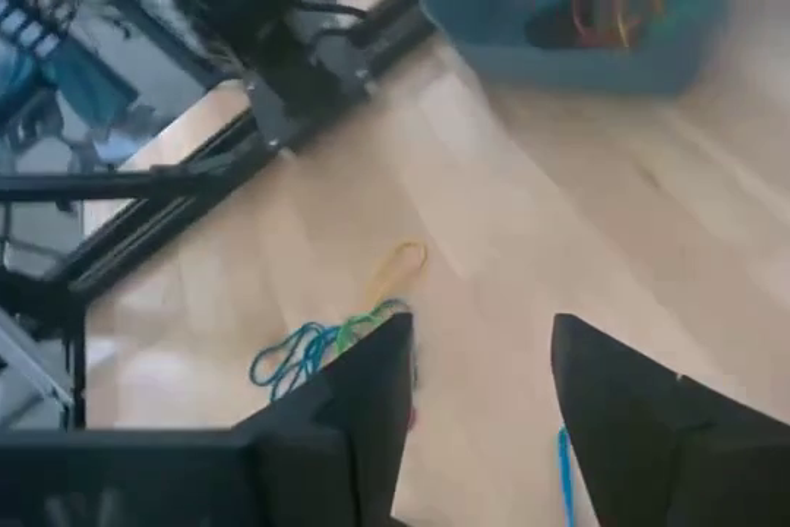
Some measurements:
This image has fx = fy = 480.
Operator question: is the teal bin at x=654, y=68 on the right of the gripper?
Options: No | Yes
Yes
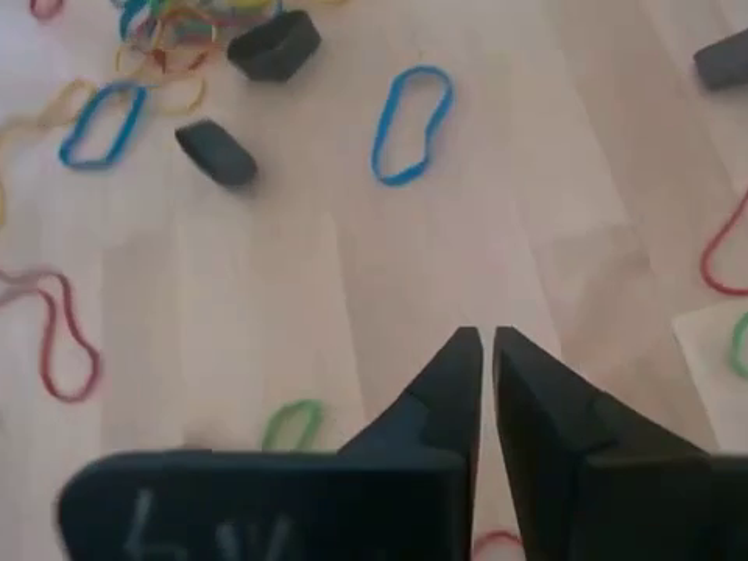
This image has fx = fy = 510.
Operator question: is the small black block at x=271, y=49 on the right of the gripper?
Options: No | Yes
No
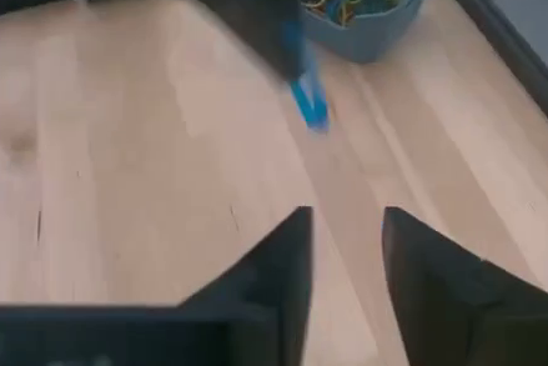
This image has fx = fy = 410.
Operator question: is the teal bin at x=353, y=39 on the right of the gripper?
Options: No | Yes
Yes
